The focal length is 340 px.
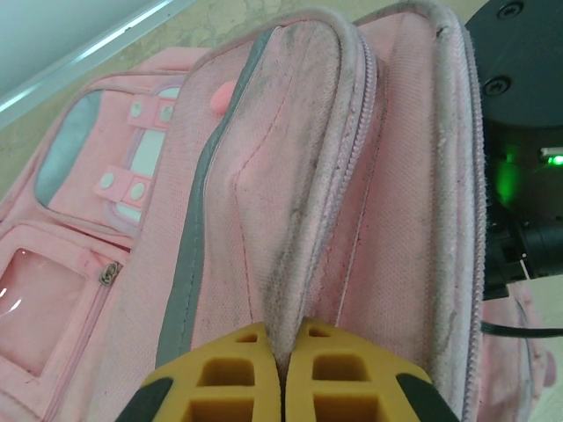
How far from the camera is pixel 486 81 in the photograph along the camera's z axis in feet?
0.31

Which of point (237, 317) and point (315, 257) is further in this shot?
point (237, 317)

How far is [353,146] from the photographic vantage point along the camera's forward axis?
85 mm

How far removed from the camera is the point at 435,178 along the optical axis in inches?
3.23

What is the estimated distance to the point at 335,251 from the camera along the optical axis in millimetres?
94

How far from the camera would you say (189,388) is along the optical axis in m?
0.06

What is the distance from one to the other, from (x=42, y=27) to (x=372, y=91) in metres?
0.50

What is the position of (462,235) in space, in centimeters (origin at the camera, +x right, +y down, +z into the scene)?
(4.2, 0.6, 7.7)

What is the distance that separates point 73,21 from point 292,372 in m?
0.53

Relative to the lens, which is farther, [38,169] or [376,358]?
[38,169]

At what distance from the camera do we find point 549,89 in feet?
0.28

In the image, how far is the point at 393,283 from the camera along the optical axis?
0.08 metres

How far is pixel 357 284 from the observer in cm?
9.1

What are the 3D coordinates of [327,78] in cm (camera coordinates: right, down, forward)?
(1.3, -3.4, 9.0)

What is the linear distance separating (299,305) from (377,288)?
2.3 centimetres

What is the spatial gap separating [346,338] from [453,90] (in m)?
0.07

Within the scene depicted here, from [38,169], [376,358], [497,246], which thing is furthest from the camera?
[38,169]

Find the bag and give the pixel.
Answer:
[264,176]
